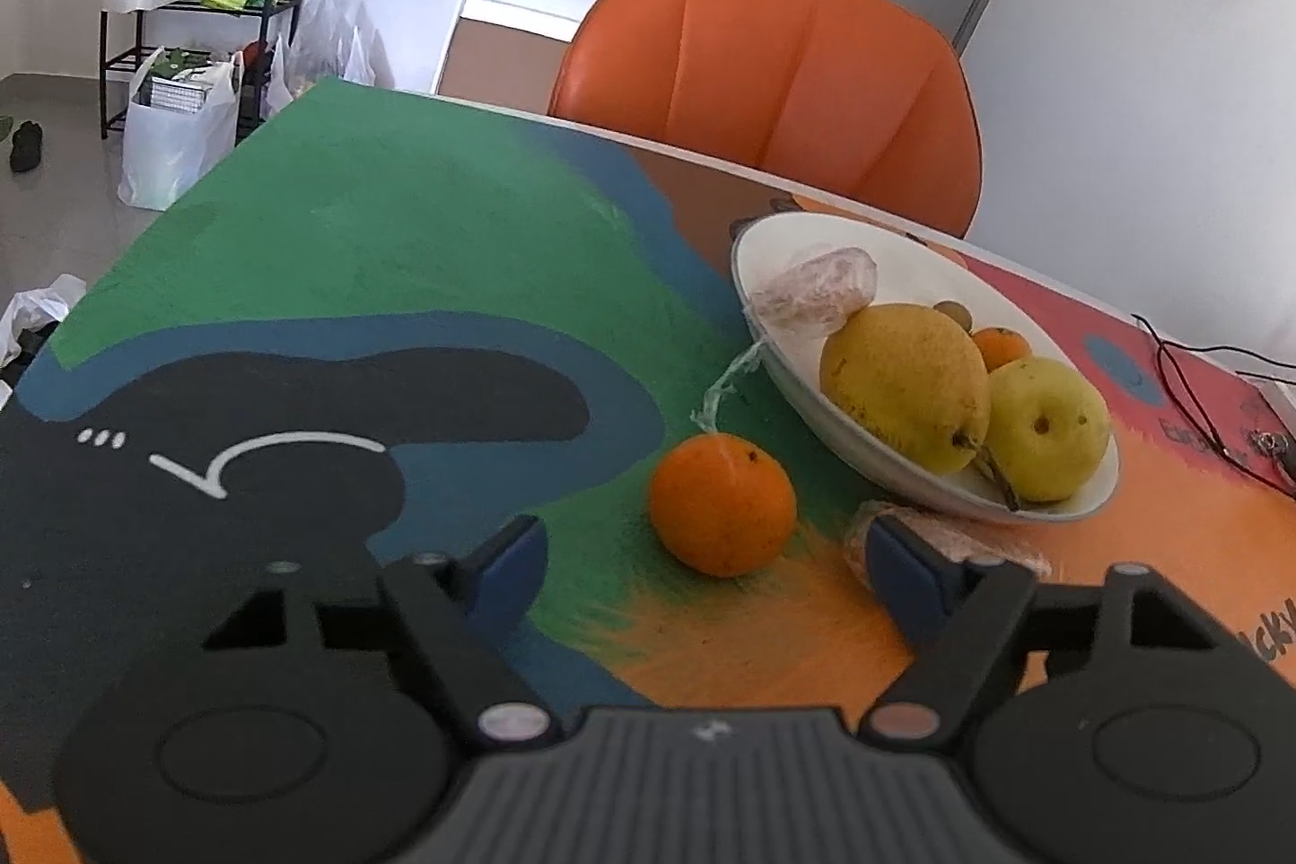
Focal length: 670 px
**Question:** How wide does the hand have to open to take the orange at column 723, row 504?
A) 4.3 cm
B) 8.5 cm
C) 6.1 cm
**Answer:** A

